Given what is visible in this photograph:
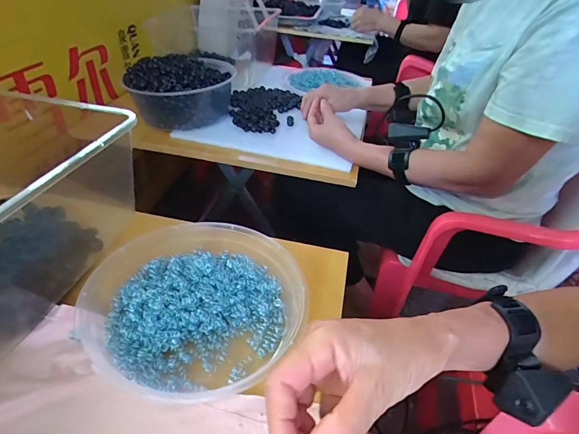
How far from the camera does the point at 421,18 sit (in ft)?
3.791

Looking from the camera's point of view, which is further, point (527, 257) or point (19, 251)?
point (527, 257)

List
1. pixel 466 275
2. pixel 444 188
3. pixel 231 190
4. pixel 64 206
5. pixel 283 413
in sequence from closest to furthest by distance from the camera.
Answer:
pixel 283 413
pixel 64 206
pixel 444 188
pixel 466 275
pixel 231 190

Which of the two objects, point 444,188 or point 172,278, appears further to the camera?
point 444,188

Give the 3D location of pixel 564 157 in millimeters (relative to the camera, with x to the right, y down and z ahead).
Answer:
(411, -89, 548)

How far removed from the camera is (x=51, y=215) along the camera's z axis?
45.1 centimetres

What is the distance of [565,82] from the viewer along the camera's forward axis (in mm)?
438

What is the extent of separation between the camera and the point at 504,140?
0.513 m

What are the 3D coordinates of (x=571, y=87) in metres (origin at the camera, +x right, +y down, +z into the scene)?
(0.334, -0.154, 0.435)

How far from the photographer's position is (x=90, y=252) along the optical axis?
0.402 metres

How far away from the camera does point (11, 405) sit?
288mm

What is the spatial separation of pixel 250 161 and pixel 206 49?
0.627m

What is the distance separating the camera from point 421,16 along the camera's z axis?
113.4 cm

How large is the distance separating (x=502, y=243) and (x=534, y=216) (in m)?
0.074

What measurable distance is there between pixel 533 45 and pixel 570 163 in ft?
0.664

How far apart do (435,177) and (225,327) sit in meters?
0.423

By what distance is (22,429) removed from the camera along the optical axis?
278 mm

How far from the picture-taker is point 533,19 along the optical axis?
458 mm

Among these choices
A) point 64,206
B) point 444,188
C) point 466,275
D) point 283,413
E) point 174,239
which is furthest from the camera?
point 466,275

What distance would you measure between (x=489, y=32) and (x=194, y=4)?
3.082 feet

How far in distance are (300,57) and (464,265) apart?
1090 mm

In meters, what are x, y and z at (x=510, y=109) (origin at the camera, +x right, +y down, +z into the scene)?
(0.293, -0.143, 0.486)
